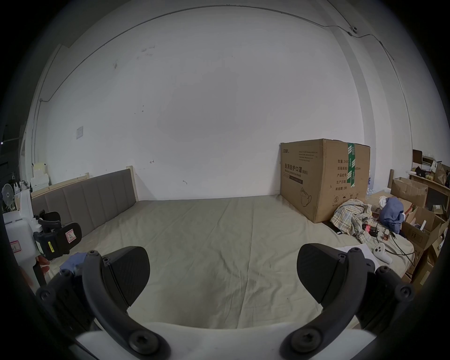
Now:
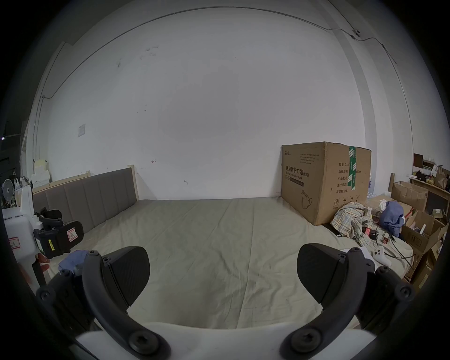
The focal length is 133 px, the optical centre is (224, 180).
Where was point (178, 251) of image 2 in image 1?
[178, 251]
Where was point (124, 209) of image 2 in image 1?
[123, 210]
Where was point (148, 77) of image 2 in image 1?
[145, 78]
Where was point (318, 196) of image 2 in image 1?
[317, 194]
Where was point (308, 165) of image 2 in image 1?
[307, 162]
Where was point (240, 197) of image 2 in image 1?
[239, 196]
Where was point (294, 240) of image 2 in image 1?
[294, 239]
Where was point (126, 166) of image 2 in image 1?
[124, 167]
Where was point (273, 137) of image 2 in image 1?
[271, 135]
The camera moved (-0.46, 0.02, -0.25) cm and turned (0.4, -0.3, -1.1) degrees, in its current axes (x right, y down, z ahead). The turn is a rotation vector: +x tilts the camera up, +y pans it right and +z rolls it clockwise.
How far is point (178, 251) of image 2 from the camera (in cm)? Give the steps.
Match in image 1: (178, 251)
Lens distortion: too large to triangulate
Depth by eye ~ 52.7 cm
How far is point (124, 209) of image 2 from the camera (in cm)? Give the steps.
Match in image 1: (123, 210)
Lens distortion: too large to triangulate
Depth by eye ~ 98.0 cm
